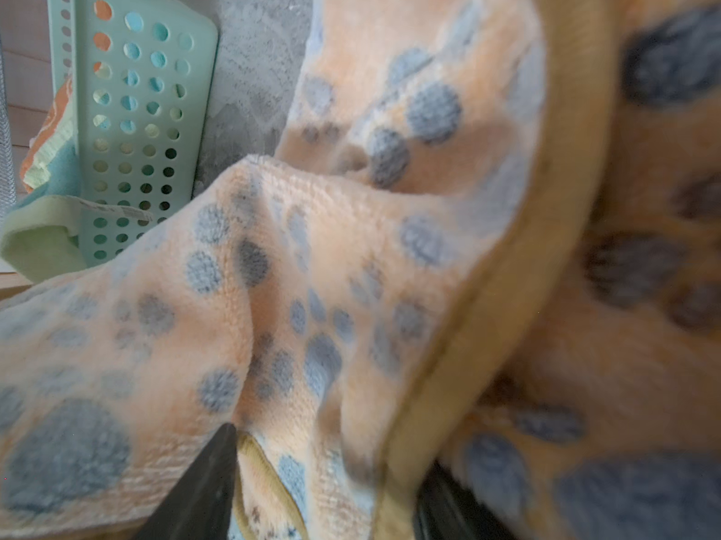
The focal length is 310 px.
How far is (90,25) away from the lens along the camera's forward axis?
0.15m

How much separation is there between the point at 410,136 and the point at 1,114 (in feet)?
1.75

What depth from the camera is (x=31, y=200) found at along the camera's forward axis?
16.5 centimetres

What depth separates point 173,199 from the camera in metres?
0.24

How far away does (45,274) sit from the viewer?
176 mm

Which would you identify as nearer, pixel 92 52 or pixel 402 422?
pixel 402 422

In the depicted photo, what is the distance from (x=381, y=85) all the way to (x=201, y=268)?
0.09 metres

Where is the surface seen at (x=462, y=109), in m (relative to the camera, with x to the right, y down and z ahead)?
(0.023, -0.035, 0.075)

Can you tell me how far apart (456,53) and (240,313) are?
3.94 inches

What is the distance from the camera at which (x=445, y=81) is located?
76 millimetres

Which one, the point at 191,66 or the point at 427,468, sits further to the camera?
the point at 191,66

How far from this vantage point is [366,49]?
0.10 meters

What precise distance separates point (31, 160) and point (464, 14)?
45.6 cm

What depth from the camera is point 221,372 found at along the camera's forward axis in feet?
0.36

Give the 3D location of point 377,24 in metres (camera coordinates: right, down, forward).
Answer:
(0.005, -0.069, 0.093)

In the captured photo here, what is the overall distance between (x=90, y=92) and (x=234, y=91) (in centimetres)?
8.5

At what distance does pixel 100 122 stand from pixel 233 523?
228 millimetres

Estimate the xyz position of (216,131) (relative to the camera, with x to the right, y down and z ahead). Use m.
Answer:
(-0.108, -0.097, 0.215)

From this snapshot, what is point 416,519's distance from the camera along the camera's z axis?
3.09 inches

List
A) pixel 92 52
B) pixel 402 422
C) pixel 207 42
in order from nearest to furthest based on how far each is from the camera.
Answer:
pixel 402 422 < pixel 92 52 < pixel 207 42

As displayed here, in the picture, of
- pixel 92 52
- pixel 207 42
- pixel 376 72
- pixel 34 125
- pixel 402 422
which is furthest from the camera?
pixel 34 125

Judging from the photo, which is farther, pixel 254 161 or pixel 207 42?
pixel 207 42

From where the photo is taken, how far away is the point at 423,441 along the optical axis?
7.2cm
